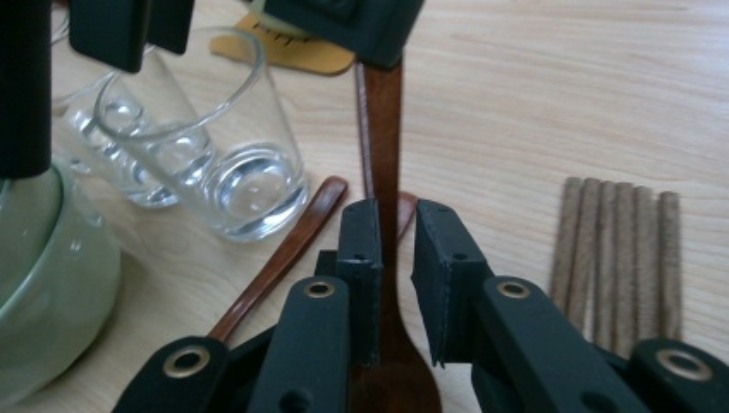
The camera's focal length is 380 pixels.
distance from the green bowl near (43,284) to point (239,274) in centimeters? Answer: It's about 7.8 centimetres.
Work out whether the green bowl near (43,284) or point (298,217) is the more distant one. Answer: Probably point (298,217).
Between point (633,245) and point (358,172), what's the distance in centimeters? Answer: I'd say 13.8 centimetres.
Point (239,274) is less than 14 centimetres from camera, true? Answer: no
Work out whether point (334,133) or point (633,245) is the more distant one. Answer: The farther one is point (334,133).
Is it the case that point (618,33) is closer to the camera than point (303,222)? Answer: no
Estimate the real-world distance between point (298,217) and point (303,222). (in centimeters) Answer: Estimated: 1.1 centimetres.
